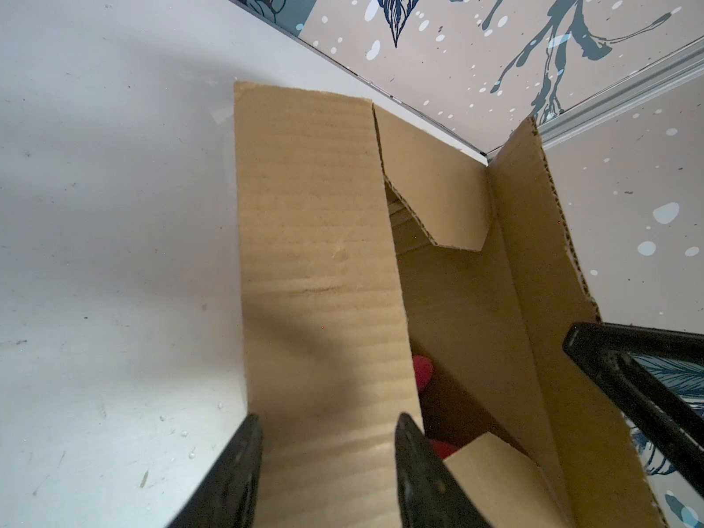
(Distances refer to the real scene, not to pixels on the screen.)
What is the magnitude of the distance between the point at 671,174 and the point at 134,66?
80.5 centimetres

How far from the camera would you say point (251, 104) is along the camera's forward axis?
118mm

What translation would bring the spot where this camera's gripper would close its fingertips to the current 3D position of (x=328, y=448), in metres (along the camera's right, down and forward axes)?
(0.001, 0.010, 0.007)

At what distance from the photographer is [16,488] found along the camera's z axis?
14.1 cm

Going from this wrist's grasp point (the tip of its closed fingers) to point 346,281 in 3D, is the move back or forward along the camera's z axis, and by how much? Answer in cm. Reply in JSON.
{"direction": "forward", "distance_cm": 2.5}

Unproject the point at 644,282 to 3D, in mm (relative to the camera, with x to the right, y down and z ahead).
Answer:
(518, 30, 579)

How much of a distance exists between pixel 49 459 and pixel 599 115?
901mm

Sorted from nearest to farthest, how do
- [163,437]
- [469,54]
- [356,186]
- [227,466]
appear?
1. [227,466]
2. [356,186]
3. [163,437]
4. [469,54]

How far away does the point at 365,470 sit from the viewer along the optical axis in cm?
10.5

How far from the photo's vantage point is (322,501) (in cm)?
9.7

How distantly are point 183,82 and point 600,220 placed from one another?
2.448ft

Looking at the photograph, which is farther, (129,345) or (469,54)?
(469,54)

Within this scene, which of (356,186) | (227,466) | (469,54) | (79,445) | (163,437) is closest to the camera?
(227,466)

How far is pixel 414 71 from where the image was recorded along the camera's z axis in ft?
1.654

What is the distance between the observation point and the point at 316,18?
0.391m

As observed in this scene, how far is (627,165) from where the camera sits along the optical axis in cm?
60.6

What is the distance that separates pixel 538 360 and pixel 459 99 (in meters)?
0.530

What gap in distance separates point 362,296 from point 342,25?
1.421 ft

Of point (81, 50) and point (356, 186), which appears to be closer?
point (356, 186)

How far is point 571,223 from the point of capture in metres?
0.664

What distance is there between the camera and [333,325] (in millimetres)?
113

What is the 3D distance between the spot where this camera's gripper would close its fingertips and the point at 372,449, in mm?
24

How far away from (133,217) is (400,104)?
501 mm

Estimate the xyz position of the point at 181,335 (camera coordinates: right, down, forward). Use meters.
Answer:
(-0.127, 0.049, 0.209)

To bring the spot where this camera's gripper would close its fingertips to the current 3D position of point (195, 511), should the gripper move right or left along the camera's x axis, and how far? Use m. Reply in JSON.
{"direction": "left", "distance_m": 0.022}

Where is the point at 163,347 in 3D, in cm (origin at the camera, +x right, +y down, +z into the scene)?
(-13.4, 5.5, 20.0)

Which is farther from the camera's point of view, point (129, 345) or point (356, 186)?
point (129, 345)
